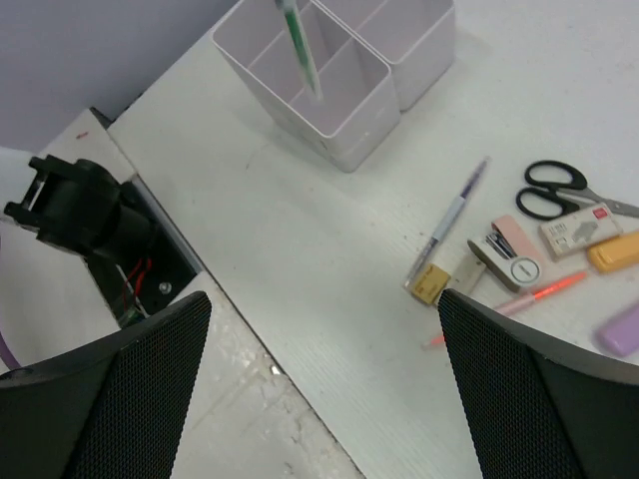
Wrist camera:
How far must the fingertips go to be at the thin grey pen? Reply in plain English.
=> The straight-line distance between the gripper tips and the thin grey pen is 25.2 cm.
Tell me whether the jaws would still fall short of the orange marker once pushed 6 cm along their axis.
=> yes
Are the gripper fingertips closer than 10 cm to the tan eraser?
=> no
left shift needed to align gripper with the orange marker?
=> no
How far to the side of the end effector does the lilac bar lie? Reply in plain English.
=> The lateral offset of the lilac bar from the gripper fingertips is 21.9 cm right.
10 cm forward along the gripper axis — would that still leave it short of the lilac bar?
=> no
